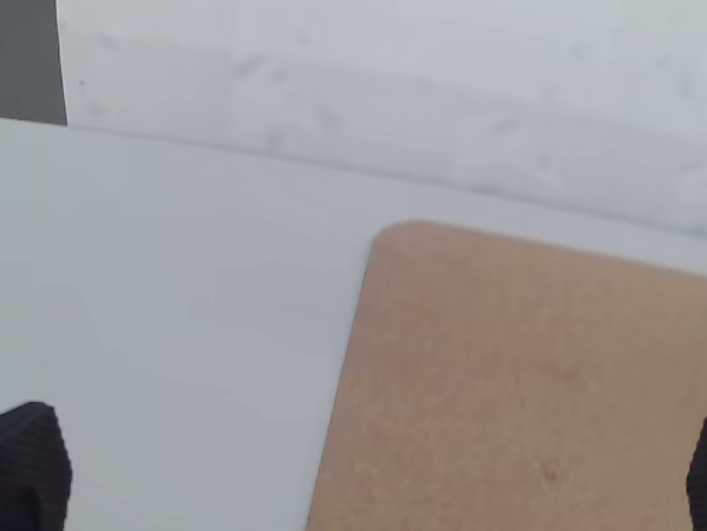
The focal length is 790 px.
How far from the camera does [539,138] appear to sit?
69.9 cm

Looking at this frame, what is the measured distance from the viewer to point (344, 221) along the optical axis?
0.536 meters

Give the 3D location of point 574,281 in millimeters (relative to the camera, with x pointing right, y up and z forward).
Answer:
(150, -11, 515)

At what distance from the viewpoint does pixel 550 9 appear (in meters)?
0.608

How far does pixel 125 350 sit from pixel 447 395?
186mm

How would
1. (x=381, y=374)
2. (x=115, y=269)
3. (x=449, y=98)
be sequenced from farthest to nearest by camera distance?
(x=449, y=98) → (x=115, y=269) → (x=381, y=374)

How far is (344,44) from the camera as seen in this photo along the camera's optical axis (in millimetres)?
680

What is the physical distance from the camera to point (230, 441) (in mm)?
398

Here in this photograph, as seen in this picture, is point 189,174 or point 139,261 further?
point 189,174

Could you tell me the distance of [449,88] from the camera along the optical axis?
68.6 cm

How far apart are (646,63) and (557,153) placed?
130 mm

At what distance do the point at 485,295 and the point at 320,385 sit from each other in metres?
0.129

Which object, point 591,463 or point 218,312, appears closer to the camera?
point 591,463

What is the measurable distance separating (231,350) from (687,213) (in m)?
0.491

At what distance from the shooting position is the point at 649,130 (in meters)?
0.662

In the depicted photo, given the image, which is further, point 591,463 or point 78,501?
point 591,463

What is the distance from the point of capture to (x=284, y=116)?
2.458ft

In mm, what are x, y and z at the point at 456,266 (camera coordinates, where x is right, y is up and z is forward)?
(68, -1, 512)

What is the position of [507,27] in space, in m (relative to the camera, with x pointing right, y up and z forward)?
(0.130, 0.203, 0.630)

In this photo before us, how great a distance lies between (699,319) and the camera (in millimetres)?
499

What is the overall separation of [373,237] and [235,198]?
0.101 m

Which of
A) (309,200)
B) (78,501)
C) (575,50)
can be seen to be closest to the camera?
(78,501)

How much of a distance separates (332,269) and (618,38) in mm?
327
